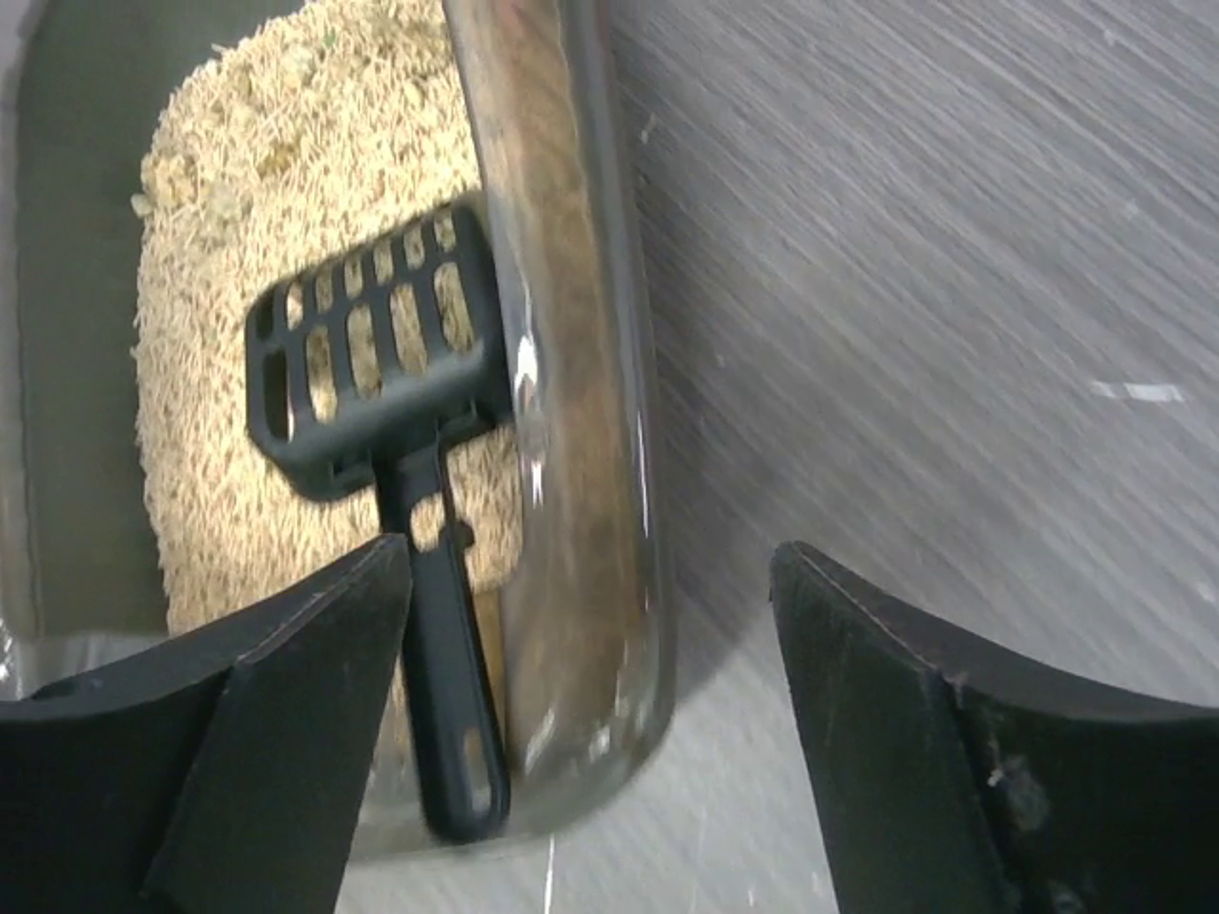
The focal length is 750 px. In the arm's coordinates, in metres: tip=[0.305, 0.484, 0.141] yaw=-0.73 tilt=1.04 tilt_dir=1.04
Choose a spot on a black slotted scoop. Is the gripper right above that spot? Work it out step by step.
Black slotted scoop: pixel (387, 437)
Spot straight below the gripper: (656, 557)
Error right in the image ≈ -0.082 m
Error up in the image ≈ 0.037 m
Image right, in the arm's axes = (cos(yaw), sin(yaw)) = (cos(-0.73), sin(-0.73)) = (0.745, -0.667)
Image up, in the arm's axes = (-sin(yaw), cos(yaw)) = (0.667, 0.745)
Move = error right * image right + error up * image up = -0.082 * (0.745, -0.667) + 0.037 * (0.667, 0.745) = (-0.036, 0.082) m
Target = tip + move = (0.305, 0.484) + (-0.036, 0.082) = (0.269, 0.566) m
Length of the move = sqrt((-0.036)^2 + 0.082^2) = 0.090 m
Lined up (within 0.02 m)? 0.090 >= 0.02, so no
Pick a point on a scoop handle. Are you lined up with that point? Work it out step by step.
Scoop handle: pixel (454, 724)
Spot straight below the gripper: (656, 557)
Error right in the image ≈ -0.047 m
Error up in the image ≈ -0.042 m
Image right, in the arm's axes = (cos(yaw), sin(yaw)) = (cos(-0.73), sin(-0.73)) = (0.745, -0.667)
Image up, in the arm's axes = (-sin(yaw), cos(yaw)) = (0.667, 0.745)
Move = error right * image right + error up * image up = -0.047 * (0.745, -0.667) + (-0.042) * (0.667, 0.745) = (-0.063, 0.000) m
Target = tip + move = (0.305, 0.484) + (-0.063, 0.000) = (0.242, 0.484) m
Length of the move = sqrt((-0.063)^2 + 0.000^2) = 0.063 m
Lined up (within 0.02 m)? 0.063 >= 0.02, so no
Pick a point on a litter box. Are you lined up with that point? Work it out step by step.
Litter box: pixel (90, 71)
Spot straight below the gripper: (656, 557)
Error right in the image ≈ -0.243 m
Error up in the image ≈ 0.204 m
Image right, in the arm's axes = (cos(yaw), sin(yaw)) = (cos(-0.73), sin(-0.73)) = (0.745, -0.667)
Image up, in the arm's axes = (-sin(yaw), cos(yaw)) = (0.667, 0.745)
Move = error right * image right + error up * image up = -0.243 * (0.745, -0.667) + 0.204 * (0.667, 0.745) = (-0.045, 0.314) m
Target = tip + move = (0.305, 0.484) + (-0.045, 0.314) = (0.260, 0.798) m
Length of the move = sqrt((-0.045)^2 + 0.314^2) = 0.317 m
Lined up (within 0.02 m)? 0.317 >= 0.02, so no
